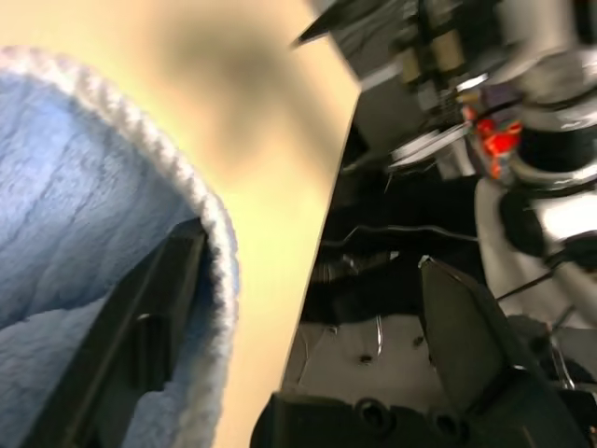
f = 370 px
Estimate depth: the spot at pixel (244, 296). No need to be exact. Don't use digits.
Twenty-seven centimetres.

Say the depth of the spot at pixel (264, 390). No need to be exact. Don't use digits.
Twenty-six centimetres.

Depth of the spot at pixel (112, 77) from the viewer? No need to be exact. Don't use digits.
Twenty-six centimetres.

